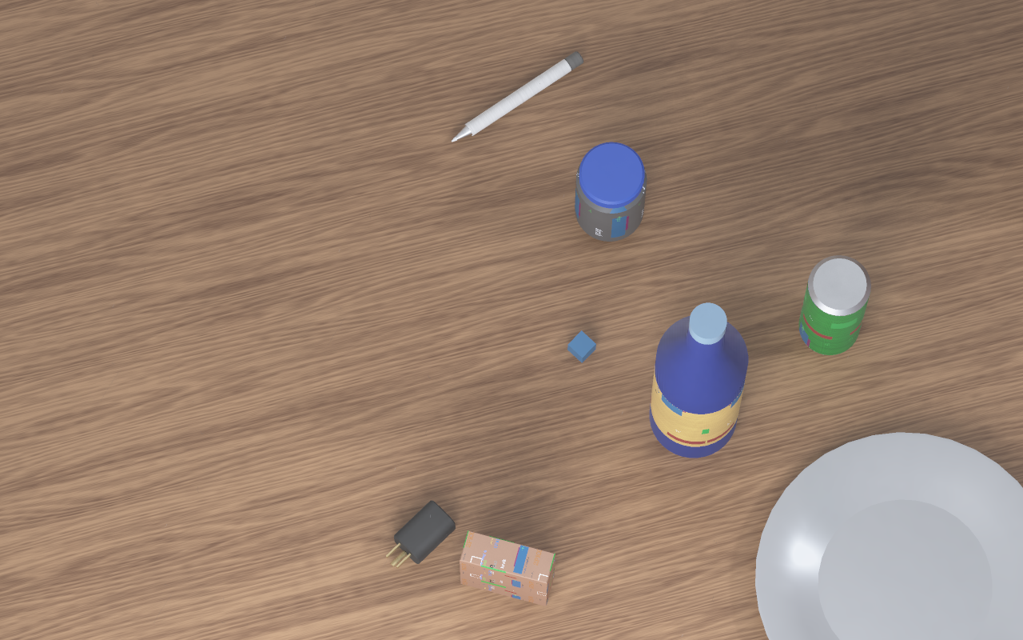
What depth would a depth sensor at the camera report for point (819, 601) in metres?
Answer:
3.85
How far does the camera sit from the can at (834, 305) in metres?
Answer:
3.79
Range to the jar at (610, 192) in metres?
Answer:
3.84
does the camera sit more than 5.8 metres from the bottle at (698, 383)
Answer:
nope
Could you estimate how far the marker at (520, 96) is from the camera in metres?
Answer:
3.96
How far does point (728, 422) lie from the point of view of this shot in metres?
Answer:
3.81
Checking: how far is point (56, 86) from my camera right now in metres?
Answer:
3.98
